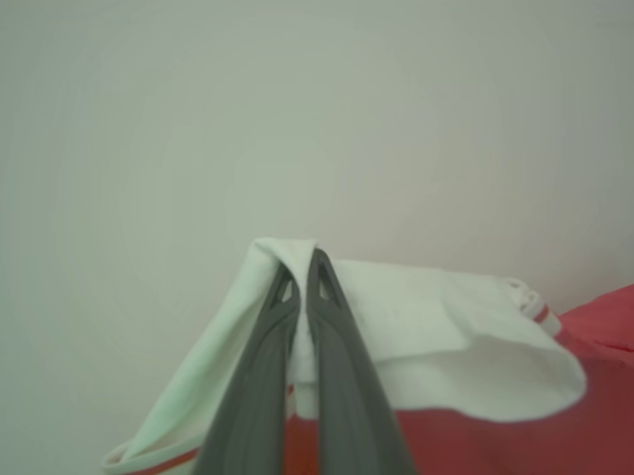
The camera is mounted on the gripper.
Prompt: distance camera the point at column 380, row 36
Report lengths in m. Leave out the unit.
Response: 0.28

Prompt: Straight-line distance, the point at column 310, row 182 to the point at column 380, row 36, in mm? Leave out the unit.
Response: 140

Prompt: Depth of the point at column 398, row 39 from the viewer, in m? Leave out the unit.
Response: 0.29

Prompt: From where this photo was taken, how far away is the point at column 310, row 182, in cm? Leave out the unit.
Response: 28

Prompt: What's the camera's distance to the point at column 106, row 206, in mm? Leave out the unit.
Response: 237

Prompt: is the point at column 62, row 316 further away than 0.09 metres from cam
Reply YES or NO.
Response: YES.

